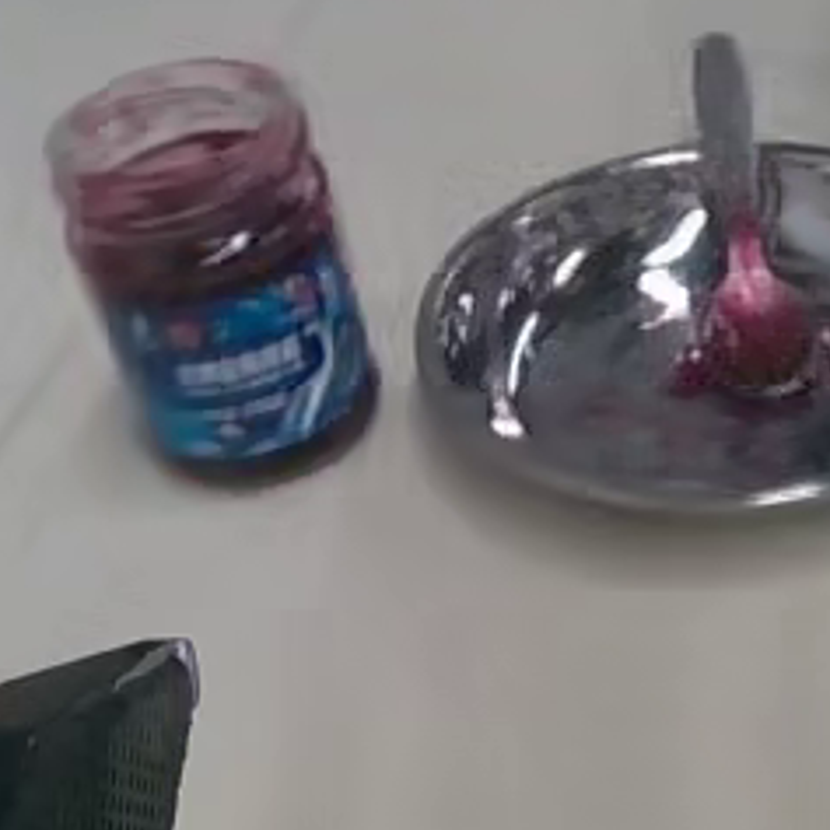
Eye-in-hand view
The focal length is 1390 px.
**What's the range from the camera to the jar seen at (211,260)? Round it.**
28cm

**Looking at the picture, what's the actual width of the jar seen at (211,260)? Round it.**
5cm

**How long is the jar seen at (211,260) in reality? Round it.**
9cm

